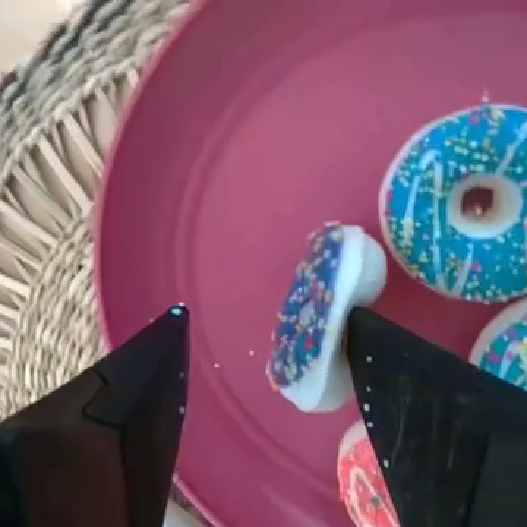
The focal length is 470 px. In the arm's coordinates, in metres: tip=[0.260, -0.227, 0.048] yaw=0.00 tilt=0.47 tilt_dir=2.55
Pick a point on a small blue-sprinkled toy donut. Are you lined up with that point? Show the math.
Small blue-sprinkled toy donut: at (319, 314)
Spot straight below the gripper: (280, 331)
Gap right in the image ≈ 0.011 m
Gap up in the image ≈ 0.006 m
Image right, in the arm's axes = (cos(yaw), sin(yaw)) = (cos(0.00), sin(0.00)) = (1.000, 0.000)
Image up, in the arm's axes = (-sin(yaw), cos(yaw)) = (0.000, 1.000)
Move = gap right × image right + gap up × image up = 0.011 × (1.000, 0.000) + 0.006 × (0.000, 1.000) = (0.011, 0.006) m
Goal = tip + move = (0.260, -0.227) + (0.011, 0.006) = (0.271, -0.221) m
Length of the move = √(0.011² + 0.006²) = 0.013 m
Lined up (within 0.02 m)? 0.013 < 0.02, so yes
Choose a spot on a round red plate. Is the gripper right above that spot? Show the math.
Round red plate: at (239, 163)
Spot straight below the gripper: (280, 331)
Gap right in the image ≈ -0.022 m
Gap up in the image ≈ 0.045 m
Image right, in the arm's axes = (cos(yaw), sin(yaw)) = (cos(0.00), sin(0.00)) = (1.000, 0.000)
Image up, in the arm's axes = (-sin(yaw), cos(yaw)) = (0.000, 1.000)
Move = gap right × image right + gap up × image up = -0.022 × (1.000, 0.000) + 0.045 × (0.000, 1.000) = (-0.022, 0.045) m
Goal = tip + move = (0.260, -0.227) + (-0.022, 0.045) = (0.238, -0.182) m
Length of the move = √((-0.022)² + 0.045²) = 0.050 m
Lined up (within 0.02 m)? 0.050 ≥ 0.02, so no
